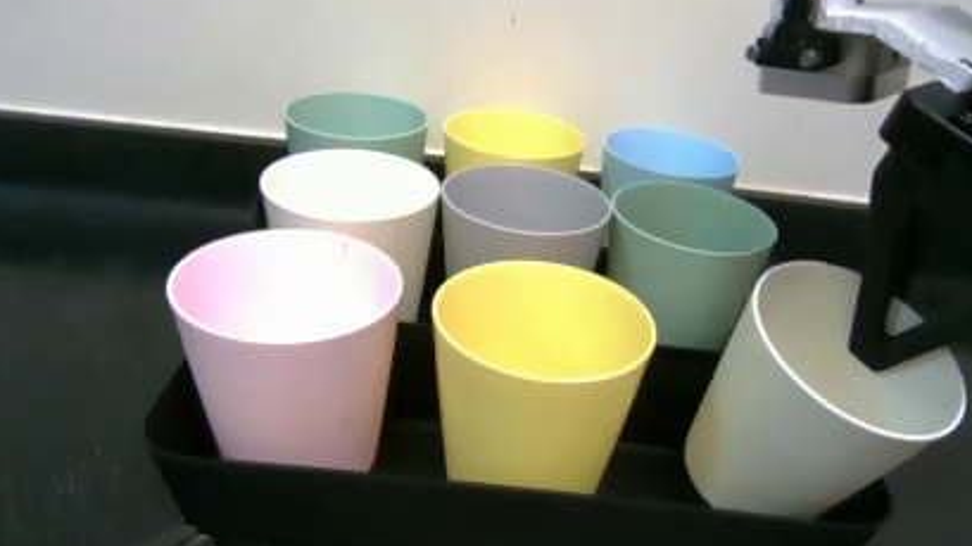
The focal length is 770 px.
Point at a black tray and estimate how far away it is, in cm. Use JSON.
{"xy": [642, 530], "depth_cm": 27.4}
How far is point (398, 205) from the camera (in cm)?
36.5
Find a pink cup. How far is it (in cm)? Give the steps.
Pixel: (283, 293)
Edges: (268, 462), (289, 231)
Apparent size = √((289 - 268)² + (462 - 231)²) = 232 px
Real size ≈ 8.6 cm
Depth = focal length × real size / apparent size = 770 × 8.6 / 232 = 28.5 cm
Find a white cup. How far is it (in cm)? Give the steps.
Pixel: (811, 423)
Edges: (723, 360), (916, 451)
Apparent size = √((916 - 723)² + (451 - 360)²) = 213 px
Real size ≈ 7.0 cm
Depth = focal length × real size / apparent size = 770 × 7.0 / 213 = 25.3 cm
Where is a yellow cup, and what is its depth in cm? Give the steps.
Pixel: (543, 326)
Edges: (526, 485), (550, 265)
Apparent size = √((550 - 526)² + (485 - 265)²) = 221 px
Real size ≈ 8.5 cm
Depth = focal length × real size / apparent size = 770 × 8.5 / 221 = 29.6 cm
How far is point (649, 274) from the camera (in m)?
0.345
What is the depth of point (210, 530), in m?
0.276
